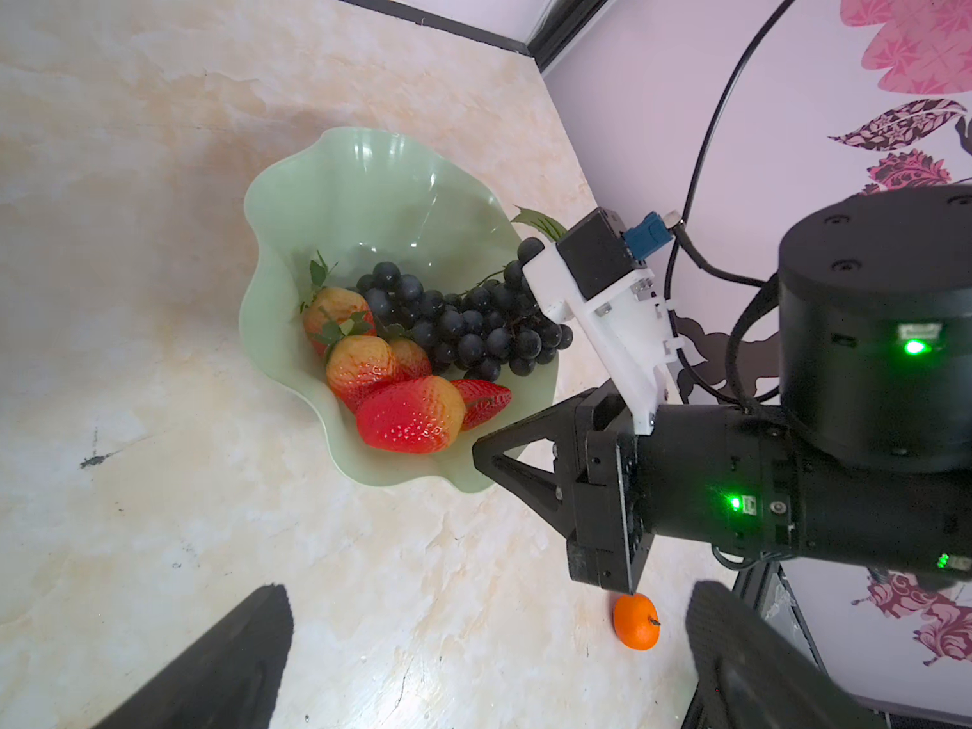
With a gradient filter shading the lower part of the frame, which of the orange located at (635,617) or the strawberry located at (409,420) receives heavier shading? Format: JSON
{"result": "the orange"}
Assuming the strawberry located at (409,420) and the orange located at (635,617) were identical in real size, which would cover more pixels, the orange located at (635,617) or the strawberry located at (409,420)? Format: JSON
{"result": "the strawberry"}
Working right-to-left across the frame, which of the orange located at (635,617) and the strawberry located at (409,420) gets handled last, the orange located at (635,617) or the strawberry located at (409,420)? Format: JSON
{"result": "the strawberry"}
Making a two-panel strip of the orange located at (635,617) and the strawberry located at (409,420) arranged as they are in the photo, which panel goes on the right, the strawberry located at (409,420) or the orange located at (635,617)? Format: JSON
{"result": "the orange"}
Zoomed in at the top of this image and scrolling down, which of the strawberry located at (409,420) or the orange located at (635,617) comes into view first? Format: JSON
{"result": "the strawberry"}
